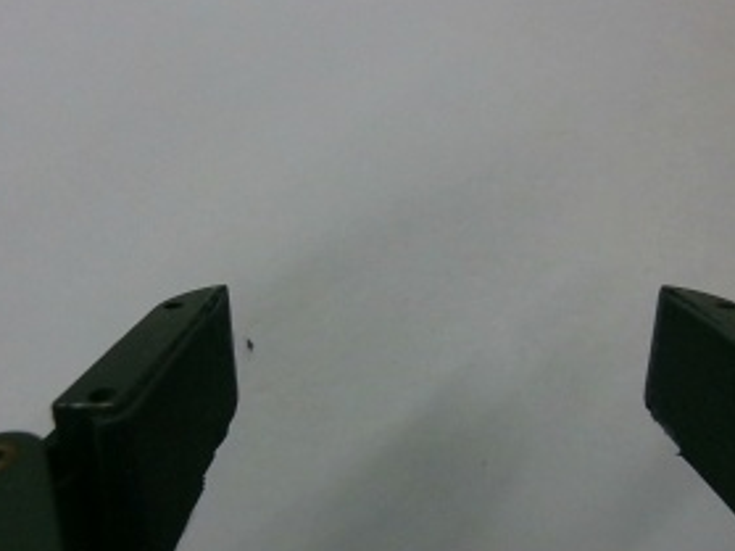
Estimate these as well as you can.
range to the surface at <520, 338> ... 153 millimeters
estimated 3D distance, the surface at <580, 185> to the surface at <288, 291> ... 94 millimeters
the surface at <111, 96> distance from viewpoint ... 233 millimeters
range the surface at <628, 259> to the surface at <520, 338> ... 39 millimeters
